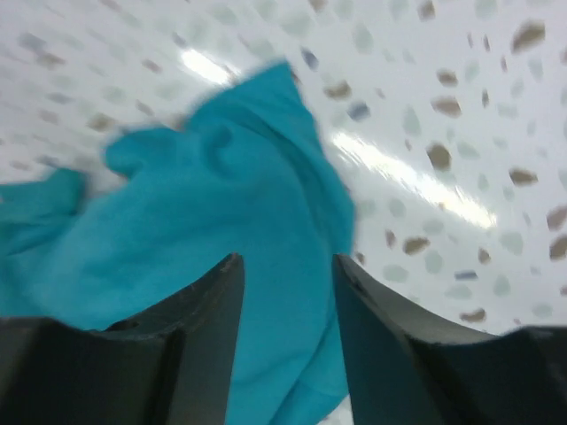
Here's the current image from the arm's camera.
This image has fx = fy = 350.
What's the distance to the point at [404, 82] from the camera position? Answer in a sentence.
Answer:
That's 26.3 centimetres.
What's the distance to the point at [22, 259] from the camera position? Answer in a sentence.
Answer:
That's 30.5 centimetres.
What's the distance to the point at [239, 134] from the camera position? Answer in a sentence.
Answer:
That's 27.5 centimetres.
What's the distance to the point at [103, 196] from the camera position? Answer in a sentence.
Answer:
That's 28.3 centimetres.
What's the distance to the point at [44, 298] from the camera position? Answer in a sentence.
Answer:
That's 28.8 centimetres.
What's the distance to the point at [544, 181] from the camera position? Answer in a sentence.
Answer:
That's 25.6 centimetres.
Find the depth of the point at [289, 227]. Answer in a sentence.
Answer:
The depth is 27.1 centimetres.
Kindly provide the distance between the point at [44, 298] and the point at [239, 134]. Answer in a sentence.
Answer:
I get 21.3 centimetres.
